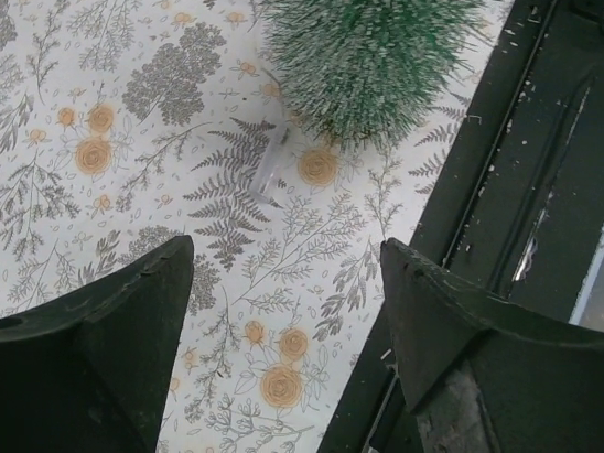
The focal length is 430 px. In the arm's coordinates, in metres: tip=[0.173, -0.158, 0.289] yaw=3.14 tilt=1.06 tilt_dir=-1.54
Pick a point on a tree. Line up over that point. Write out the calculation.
Tree: pixel (373, 6)
Going straight down, the gripper lands at: (304, 267)
Gap right in the image ≈ 0.038 m
Gap up in the image ≈ 0.114 m
Image right, in the arm's axes = (cos(yaw), sin(yaw)) = (cos(3.14), sin(3.14)) = (-1.000, 0.002)
Image up, in the arm's axes = (-sin(yaw), cos(yaw)) = (-0.002, -1.000)
Move = gap right * image right + gap up * image up = 0.038 * (-1.000, 0.002) + 0.114 * (-0.002, -1.000) = (-0.038, -0.114) m
Target = tip + move = (0.173, -0.158) + (-0.038, -0.114) = (0.135, -0.272) m
Length of the move = sqrt((-0.038)^2 + (-0.114)^2) = 0.120 m
Lined up to begin with (within 0.02 m)? 0.120 >= 0.02, so no
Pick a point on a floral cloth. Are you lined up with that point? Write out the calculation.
Floral cloth: pixel (108, 92)
Going straight down, the gripper lands at: (304, 267)
Gap right in the image ≈ -0.213 m
Gap up in the image ≈ 0.187 m
Image right, in the arm's axes = (cos(yaw), sin(yaw)) = (cos(3.14), sin(3.14)) = (-1.000, 0.002)
Image up, in the arm's axes = (-sin(yaw), cos(yaw)) = (-0.002, -1.000)
Move = gap right * image right + gap up * image up = -0.213 * (-1.000, 0.002) + 0.187 * (-0.002, -1.000) = (0.213, -0.187) m
Target = tip + move = (0.173, -0.158) + (0.213, -0.187) = (0.386, -0.345) m
Length of the move = sqrt(0.213^2 + (-0.187)^2) = 0.283 m
Lined up (within 0.02 m)? 0.283 >= 0.02, so no
